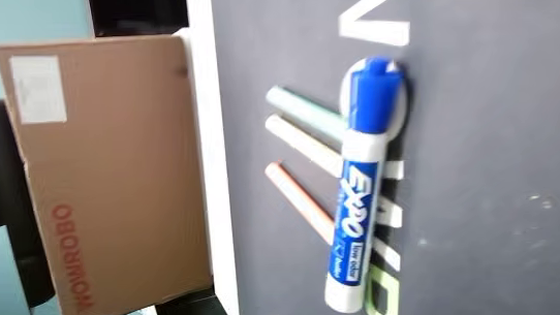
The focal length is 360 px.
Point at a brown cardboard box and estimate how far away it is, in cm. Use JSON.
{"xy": [105, 178], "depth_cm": 44.7}
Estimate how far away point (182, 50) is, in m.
0.45
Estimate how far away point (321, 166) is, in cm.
19.8
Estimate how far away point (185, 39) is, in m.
0.45
